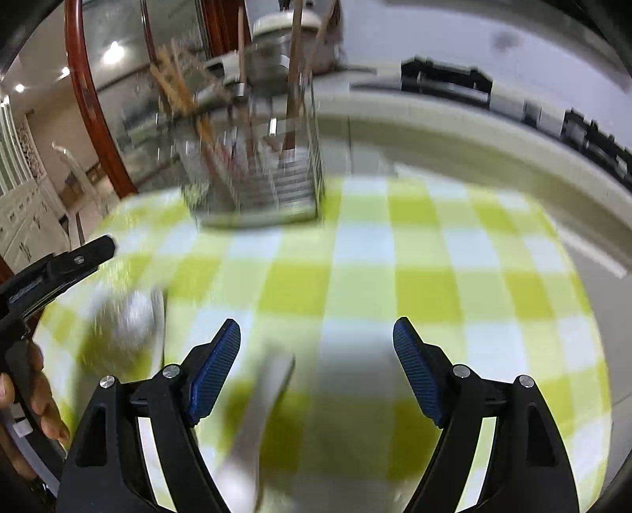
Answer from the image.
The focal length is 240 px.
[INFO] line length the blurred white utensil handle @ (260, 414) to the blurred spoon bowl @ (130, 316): 7.3 in.
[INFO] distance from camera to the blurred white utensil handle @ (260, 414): 5.2 in.
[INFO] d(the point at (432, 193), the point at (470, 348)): 8.2 in.
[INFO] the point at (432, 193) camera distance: 11.2 in.
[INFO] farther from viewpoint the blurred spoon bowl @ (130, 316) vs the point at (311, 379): The blurred spoon bowl @ (130, 316).
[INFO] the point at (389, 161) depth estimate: 15.8 in.
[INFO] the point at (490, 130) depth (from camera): 9.2 in.
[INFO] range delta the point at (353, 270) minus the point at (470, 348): 2.6 in.
